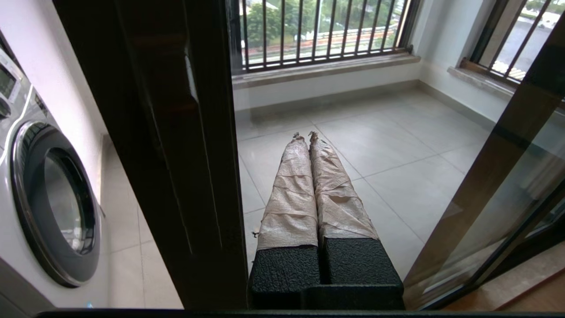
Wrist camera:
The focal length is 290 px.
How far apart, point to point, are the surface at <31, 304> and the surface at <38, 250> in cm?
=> 11.7
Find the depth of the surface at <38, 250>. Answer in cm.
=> 63.6
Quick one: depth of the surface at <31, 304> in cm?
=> 63.0
